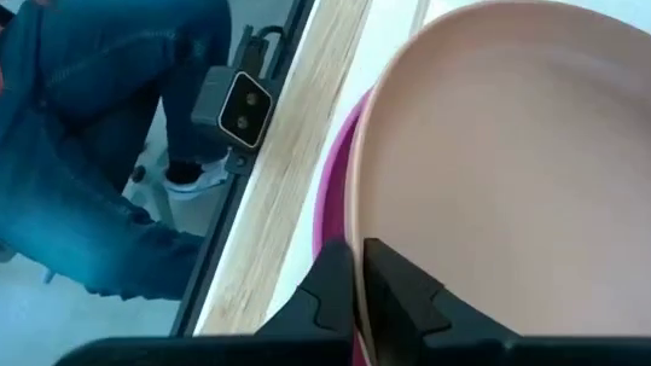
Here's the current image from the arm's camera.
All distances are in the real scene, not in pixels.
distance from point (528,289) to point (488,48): 9.1 cm
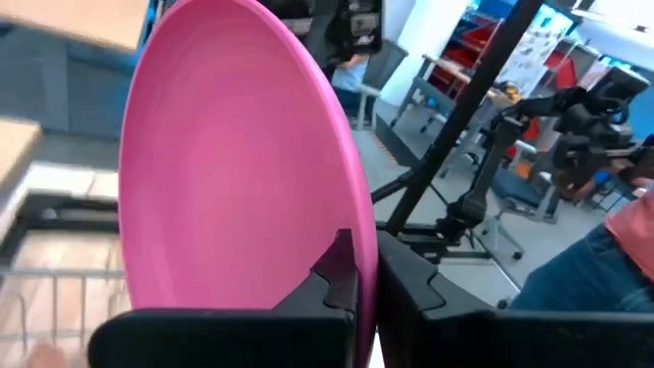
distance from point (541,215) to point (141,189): 269.6 cm
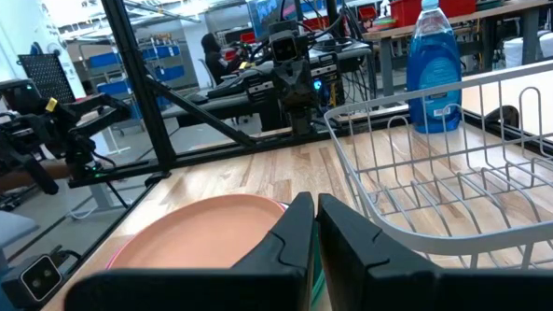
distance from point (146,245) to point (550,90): 91.7 cm
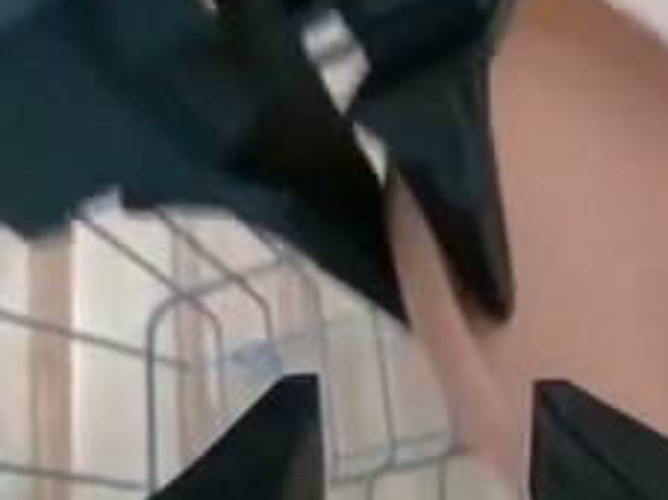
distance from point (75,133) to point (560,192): 14.7 cm
